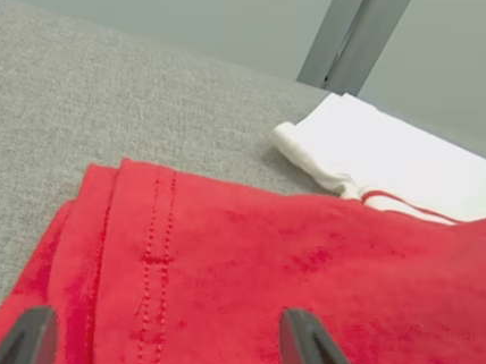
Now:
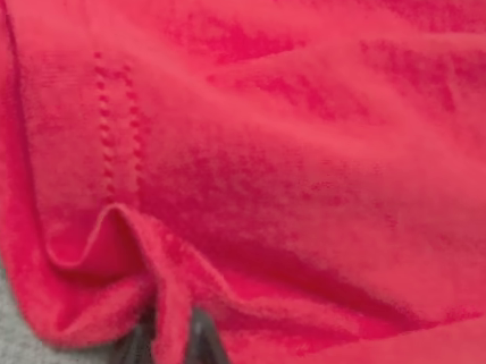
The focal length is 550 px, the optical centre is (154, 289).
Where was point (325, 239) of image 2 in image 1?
out of view
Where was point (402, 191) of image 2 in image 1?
out of view
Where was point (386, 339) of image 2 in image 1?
out of view
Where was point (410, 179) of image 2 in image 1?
out of view
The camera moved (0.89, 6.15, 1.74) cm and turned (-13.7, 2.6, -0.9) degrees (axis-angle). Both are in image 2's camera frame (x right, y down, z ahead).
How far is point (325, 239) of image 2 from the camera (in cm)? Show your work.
Match in image 1: out of view, so can't triangulate
Depth by eye ≈ 10.4 cm
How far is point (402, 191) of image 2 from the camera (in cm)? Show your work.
Match in image 1: out of view, so can't triangulate
Depth by eye ≈ 10.8 cm
